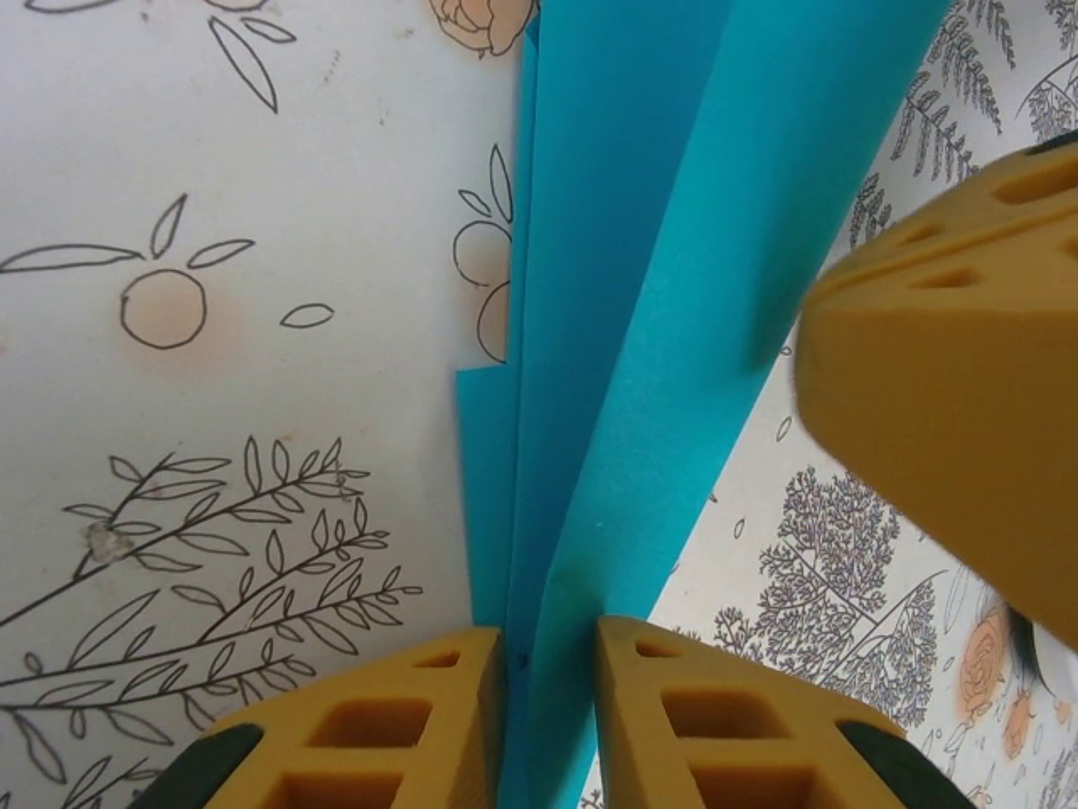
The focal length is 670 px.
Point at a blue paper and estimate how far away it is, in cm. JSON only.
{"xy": [805, 85], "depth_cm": 8.1}
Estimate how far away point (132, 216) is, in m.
0.067
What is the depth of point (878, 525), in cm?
15.0
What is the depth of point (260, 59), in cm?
7.2
